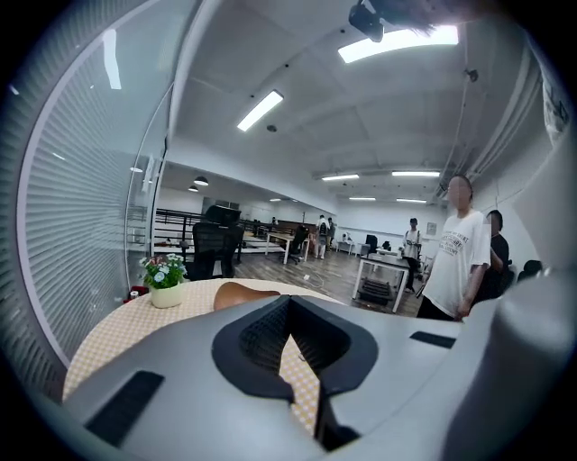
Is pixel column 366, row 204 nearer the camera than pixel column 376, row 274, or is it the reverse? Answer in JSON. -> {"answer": "pixel column 376, row 274"}
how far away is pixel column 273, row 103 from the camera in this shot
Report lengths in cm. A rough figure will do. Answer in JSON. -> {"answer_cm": 155}
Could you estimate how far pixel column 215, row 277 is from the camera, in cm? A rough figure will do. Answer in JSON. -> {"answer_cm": 124}
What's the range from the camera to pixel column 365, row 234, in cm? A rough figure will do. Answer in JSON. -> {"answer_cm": 585}
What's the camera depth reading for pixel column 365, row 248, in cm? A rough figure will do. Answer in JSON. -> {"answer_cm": 527}
